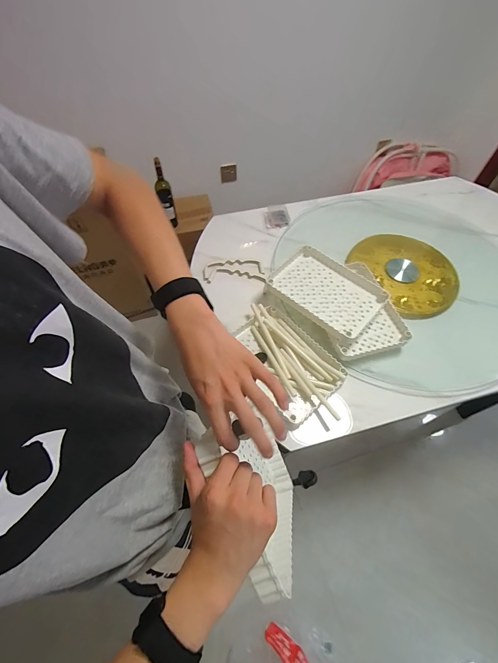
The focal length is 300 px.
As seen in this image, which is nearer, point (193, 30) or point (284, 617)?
point (284, 617)

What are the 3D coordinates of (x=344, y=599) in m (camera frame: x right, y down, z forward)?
(0.348, 0.976, 1.083)

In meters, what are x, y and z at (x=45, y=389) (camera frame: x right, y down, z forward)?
(-0.165, 0.047, 0.242)

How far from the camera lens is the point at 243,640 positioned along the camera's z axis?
3.230 feet

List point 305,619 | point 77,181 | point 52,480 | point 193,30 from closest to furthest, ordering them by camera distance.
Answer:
point 52,480
point 77,181
point 305,619
point 193,30

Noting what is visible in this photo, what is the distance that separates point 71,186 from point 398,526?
1.629 metres

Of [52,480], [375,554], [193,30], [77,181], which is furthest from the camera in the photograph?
[193,30]

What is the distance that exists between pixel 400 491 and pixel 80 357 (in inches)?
61.26

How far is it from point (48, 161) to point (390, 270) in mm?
905

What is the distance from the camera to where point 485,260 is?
1025 mm

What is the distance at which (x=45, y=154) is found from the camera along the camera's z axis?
30.1 cm

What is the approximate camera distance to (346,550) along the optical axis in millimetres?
1126

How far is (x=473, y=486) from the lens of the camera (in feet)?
4.469

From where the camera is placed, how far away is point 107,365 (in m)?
0.317

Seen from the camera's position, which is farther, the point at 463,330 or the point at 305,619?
the point at 305,619

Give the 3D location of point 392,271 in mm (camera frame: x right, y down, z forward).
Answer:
(449, -187, 931)

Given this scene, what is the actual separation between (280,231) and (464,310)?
64.3cm

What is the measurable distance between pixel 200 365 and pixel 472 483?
163.8cm

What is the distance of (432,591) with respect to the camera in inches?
44.88

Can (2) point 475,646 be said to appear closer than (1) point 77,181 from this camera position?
No

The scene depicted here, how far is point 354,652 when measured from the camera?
1.020 m

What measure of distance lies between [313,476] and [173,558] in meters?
0.280

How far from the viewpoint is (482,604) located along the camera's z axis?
1.113 metres
